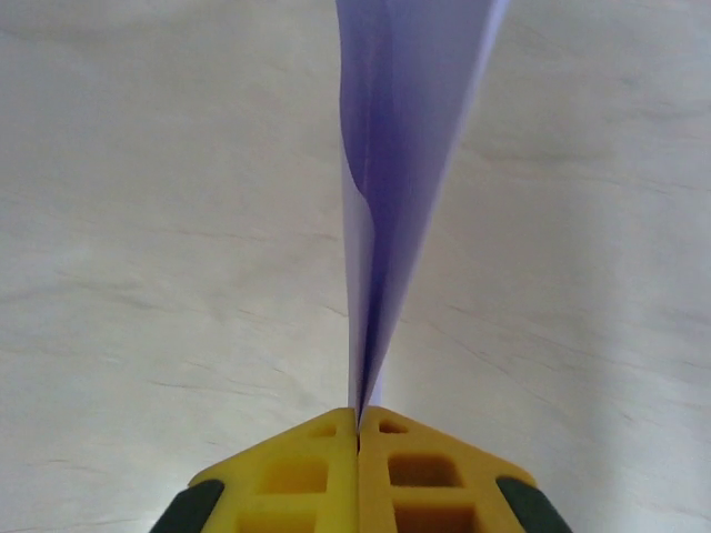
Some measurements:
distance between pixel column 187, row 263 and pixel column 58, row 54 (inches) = 6.8
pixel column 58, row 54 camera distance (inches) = 11.8
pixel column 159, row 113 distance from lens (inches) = 11.6
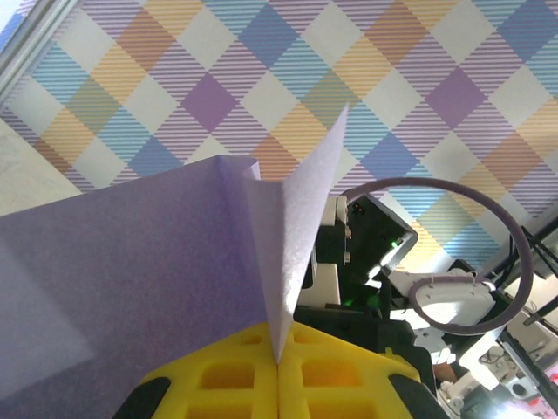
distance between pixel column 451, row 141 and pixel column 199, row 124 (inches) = 20.6
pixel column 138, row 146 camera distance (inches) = 28.7
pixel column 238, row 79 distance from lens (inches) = 27.3
